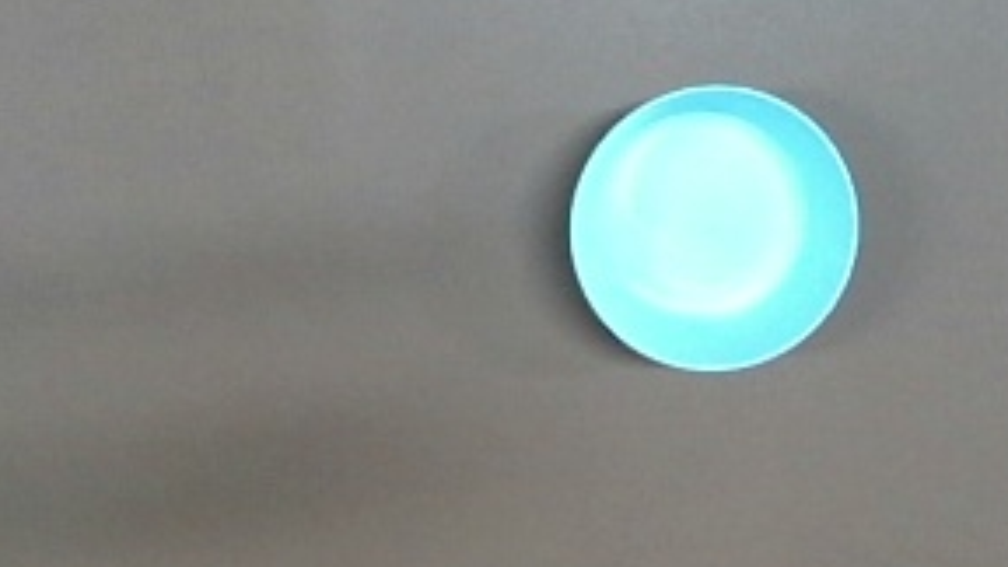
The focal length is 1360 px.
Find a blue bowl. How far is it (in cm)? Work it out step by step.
Pixel: (715, 211)
Endpoints: (715, 85), (715, 369)
Span in pixels = 369 − 85 = 284 px
True span ≈ 12.3 cm
Distance = focal length × true span / span in pixels = 1360 × 12.3 / 284 = 58.9 cm
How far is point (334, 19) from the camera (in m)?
0.594
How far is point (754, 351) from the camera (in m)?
0.587
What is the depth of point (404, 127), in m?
0.601
